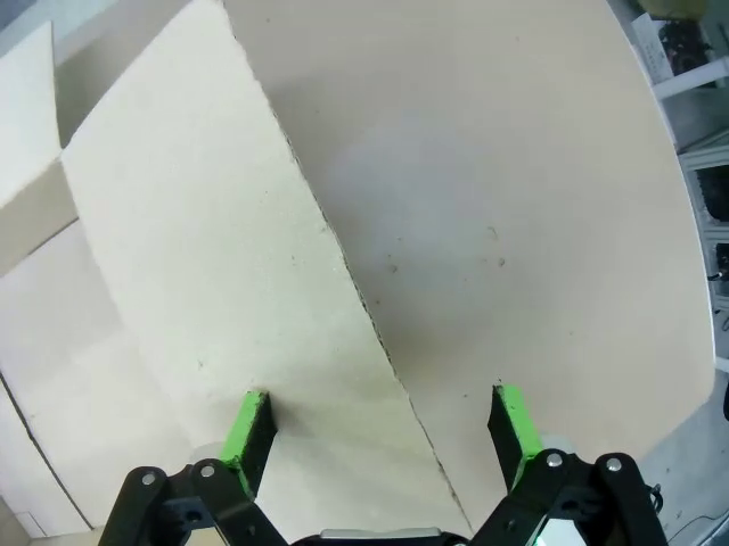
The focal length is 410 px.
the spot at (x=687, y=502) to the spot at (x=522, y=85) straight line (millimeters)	1831
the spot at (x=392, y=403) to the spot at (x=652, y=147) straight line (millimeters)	346
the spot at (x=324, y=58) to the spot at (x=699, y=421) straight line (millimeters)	1655
